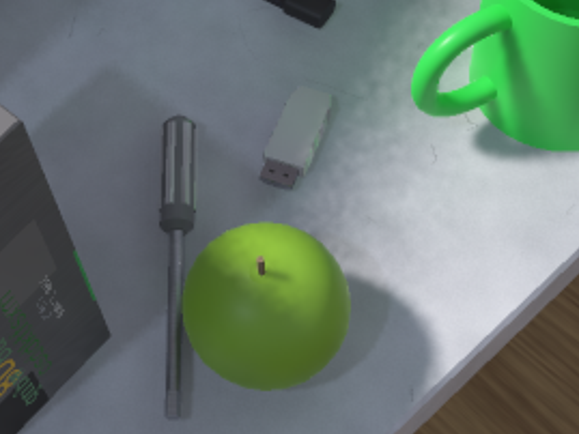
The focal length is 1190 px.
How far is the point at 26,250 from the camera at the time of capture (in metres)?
0.367

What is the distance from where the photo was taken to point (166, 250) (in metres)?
0.478

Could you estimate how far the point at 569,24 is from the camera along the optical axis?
1.390 ft

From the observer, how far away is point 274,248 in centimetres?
41.6

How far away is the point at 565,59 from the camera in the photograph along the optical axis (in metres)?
0.441

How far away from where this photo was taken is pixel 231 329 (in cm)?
40.7
